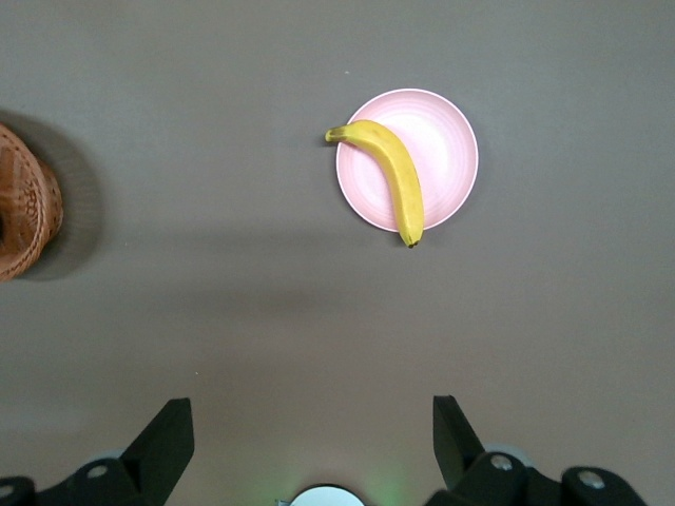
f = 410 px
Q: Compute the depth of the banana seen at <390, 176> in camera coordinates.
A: 0.555 metres
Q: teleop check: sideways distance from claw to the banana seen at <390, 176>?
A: Right 0.083 metres
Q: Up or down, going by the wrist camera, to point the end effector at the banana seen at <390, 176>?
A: Up
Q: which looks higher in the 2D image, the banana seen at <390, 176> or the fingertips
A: The banana seen at <390, 176>
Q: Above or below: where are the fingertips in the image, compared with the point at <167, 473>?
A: Above
